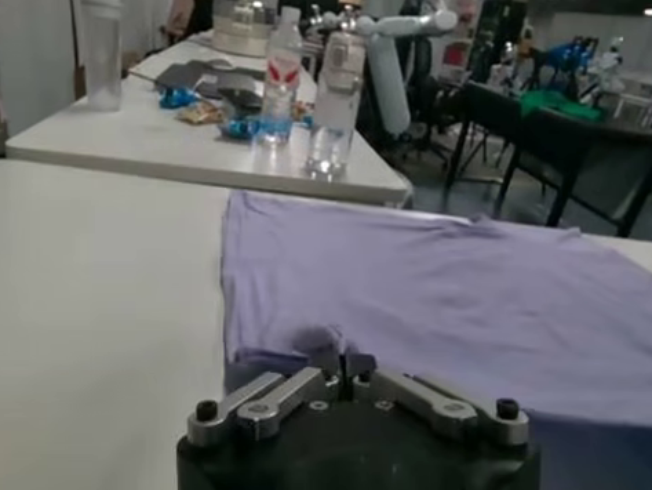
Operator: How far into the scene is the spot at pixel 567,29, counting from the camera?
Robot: I'd say 6683 mm.
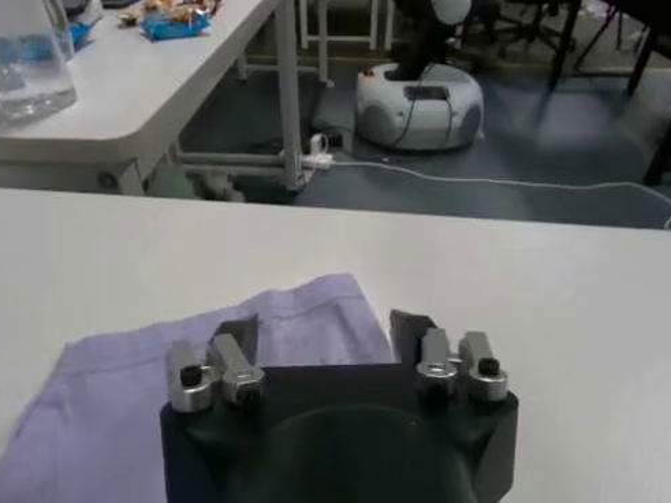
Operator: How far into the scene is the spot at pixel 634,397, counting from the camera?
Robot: I'd say 198 mm.
